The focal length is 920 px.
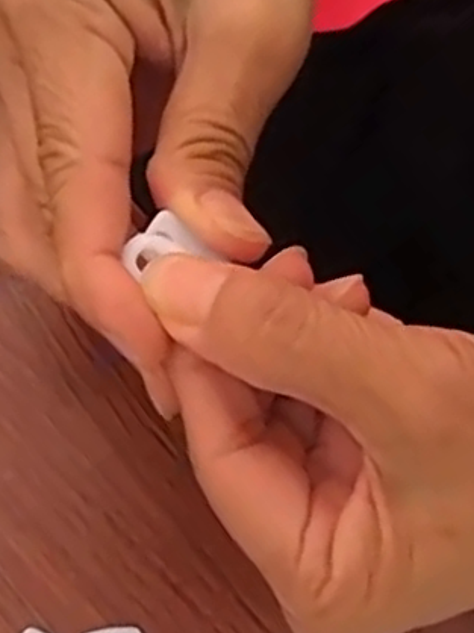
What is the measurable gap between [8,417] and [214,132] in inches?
4.58

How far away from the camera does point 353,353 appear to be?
0.577 feet

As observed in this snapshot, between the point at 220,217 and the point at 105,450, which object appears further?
the point at 105,450

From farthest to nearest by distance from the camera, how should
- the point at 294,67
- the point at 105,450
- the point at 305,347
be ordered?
the point at 105,450
the point at 294,67
the point at 305,347

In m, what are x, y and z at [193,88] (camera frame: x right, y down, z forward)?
(-0.010, -0.050, 0.208)

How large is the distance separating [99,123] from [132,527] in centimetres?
12.5

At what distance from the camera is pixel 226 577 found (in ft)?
0.873

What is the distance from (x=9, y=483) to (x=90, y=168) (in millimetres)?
117

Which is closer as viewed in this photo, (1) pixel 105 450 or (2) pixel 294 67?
(2) pixel 294 67

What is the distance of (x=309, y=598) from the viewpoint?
0.186 m

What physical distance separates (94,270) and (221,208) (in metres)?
0.030

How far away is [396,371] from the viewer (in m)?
0.174

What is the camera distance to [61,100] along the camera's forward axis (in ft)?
0.630

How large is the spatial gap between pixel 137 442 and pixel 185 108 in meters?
0.107

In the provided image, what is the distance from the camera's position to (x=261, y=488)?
192 millimetres

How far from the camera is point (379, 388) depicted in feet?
0.569

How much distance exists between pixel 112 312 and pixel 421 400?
6.3cm

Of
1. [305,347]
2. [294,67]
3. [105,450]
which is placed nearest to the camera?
[305,347]

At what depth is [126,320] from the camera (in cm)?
18.7

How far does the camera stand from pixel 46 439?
0.272 metres

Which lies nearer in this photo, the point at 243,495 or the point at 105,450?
the point at 243,495

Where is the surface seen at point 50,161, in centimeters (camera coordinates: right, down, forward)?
(-3.9, -3.2, 19.1)

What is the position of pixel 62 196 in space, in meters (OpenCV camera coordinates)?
(-0.036, -0.025, 0.190)
